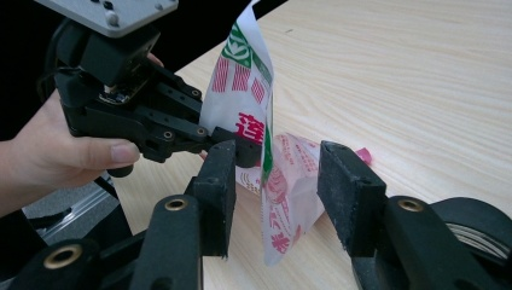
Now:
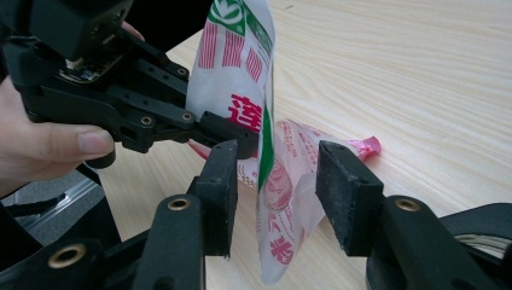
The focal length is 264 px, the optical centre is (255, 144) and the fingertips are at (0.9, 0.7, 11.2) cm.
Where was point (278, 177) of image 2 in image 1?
[277, 182]
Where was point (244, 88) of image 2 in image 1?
[249, 108]
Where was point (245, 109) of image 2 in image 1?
[250, 125]
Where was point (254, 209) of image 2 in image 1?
[257, 213]
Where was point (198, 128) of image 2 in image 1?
[210, 141]
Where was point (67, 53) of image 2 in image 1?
[107, 81]
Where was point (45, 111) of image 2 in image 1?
[85, 127]
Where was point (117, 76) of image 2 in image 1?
[142, 98]
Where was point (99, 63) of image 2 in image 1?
[129, 87]
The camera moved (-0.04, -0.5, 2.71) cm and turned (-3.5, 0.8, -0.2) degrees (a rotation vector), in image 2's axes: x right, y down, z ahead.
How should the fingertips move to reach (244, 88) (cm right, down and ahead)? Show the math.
Same point in image 1: (249, 108)
Lens distortion: small
Corrected for the turn = (249, 108) rotated by (3.5, -0.8, 0.2) degrees = (245, 91)
Shift in y = 91 - 88 = 3 px, too small to triangulate
Estimated depth ≈ 14.4 cm
Right of the camera = (x - centre x) * depth / focal length = (244 - 255) * 14.4 / 264 = -0.6 cm
Down from the camera = (y - centre y) * depth / focal length = (88 - 144) * 14.4 / 264 = -3.1 cm
From the fingertips = (right, down, depth) - fingertips = (-0.6, -3.1, 14.4) - (0.9, 0.7, 11.2) = (-1.5, -3.8, 3.2) cm
If I closed now, would that point be between the fingertips? no
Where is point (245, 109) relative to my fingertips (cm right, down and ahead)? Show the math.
Same point in image 1: (250, 125)
Lens distortion: small
Corrected for the turn = (250, 125) rotated by (3.5, -0.8, 0.2) degrees = (246, 109)
Shift in x = 246 - 245 = 1 px, too small to triangulate
Estimated depth ≈ 15.3 cm
Right of the camera = (x - centre x) * depth / focal length = (245 - 255) * 15.3 / 264 = -0.6 cm
Down from the camera = (y - centre y) * depth / focal length = (109 - 144) * 15.3 / 264 = -2.0 cm
From the fingertips = (right, down, depth) - fingertips = (-0.6, -2.0, 15.3) - (0.9, 0.7, 11.2) = (-1.5, -2.7, 4.1) cm
If I closed now, would that point be between the fingertips? no
